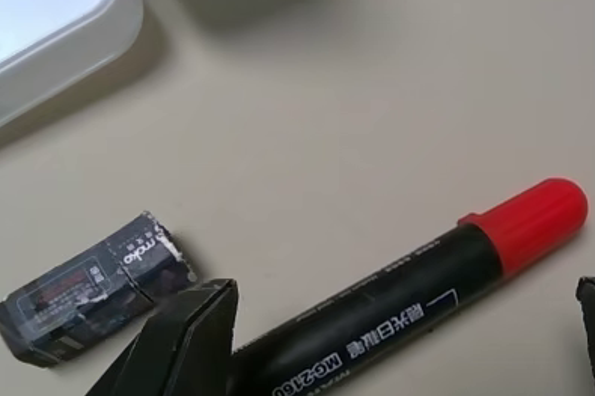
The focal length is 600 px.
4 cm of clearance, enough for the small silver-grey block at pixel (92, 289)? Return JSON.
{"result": true}
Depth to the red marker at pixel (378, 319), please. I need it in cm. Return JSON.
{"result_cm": 14.3}
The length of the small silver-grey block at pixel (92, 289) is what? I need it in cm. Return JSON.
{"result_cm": 4.4}
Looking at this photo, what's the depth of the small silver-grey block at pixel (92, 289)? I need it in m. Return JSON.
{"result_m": 0.139}
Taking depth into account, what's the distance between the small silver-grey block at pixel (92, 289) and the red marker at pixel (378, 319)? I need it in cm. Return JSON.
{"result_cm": 6.8}
